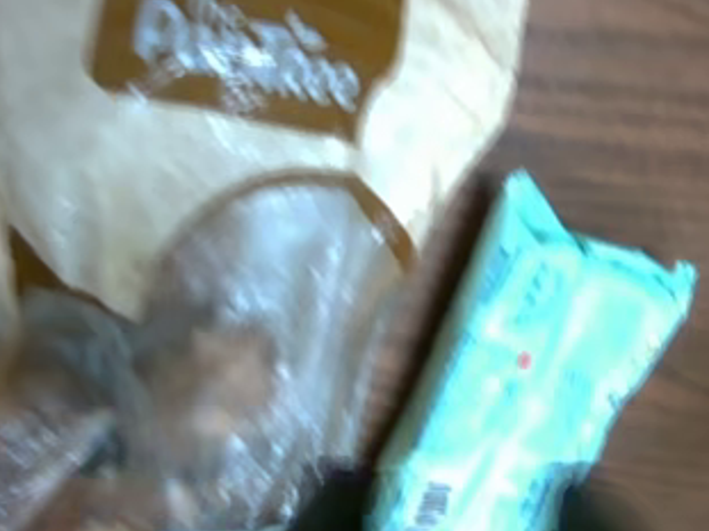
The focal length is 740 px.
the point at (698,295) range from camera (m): 0.27
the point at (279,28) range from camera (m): 0.17
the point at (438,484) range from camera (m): 0.23
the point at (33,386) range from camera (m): 0.19
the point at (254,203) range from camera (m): 0.18
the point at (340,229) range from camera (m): 0.19
